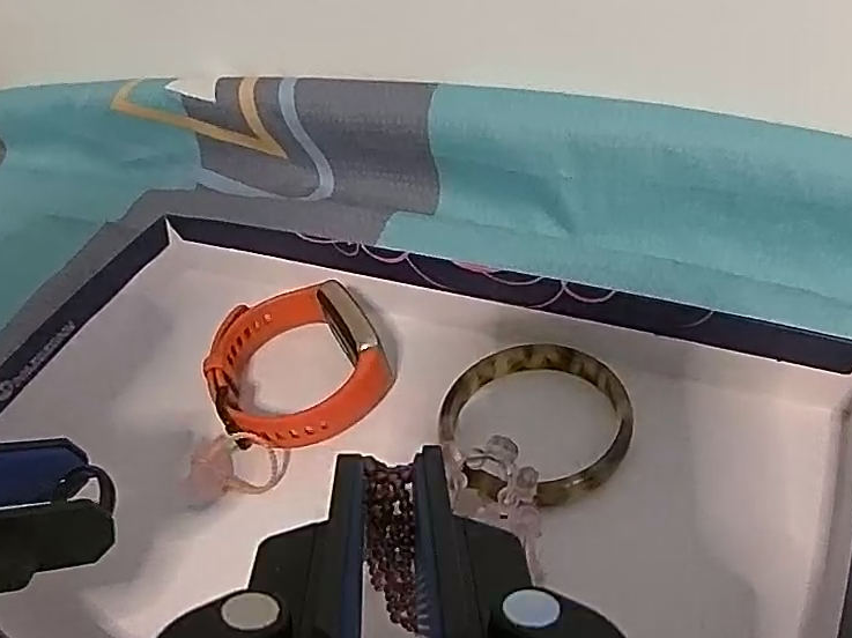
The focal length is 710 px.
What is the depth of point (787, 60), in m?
0.238
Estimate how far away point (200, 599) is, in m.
0.196
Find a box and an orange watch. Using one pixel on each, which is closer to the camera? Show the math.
Box: at (734, 525), depth ~ 17.9 cm
Orange watch: at (330, 306), depth ~ 25.7 cm
Compare the depths: 17.9 < 25.7
Closer to the camera: box
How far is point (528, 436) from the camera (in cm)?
22.0
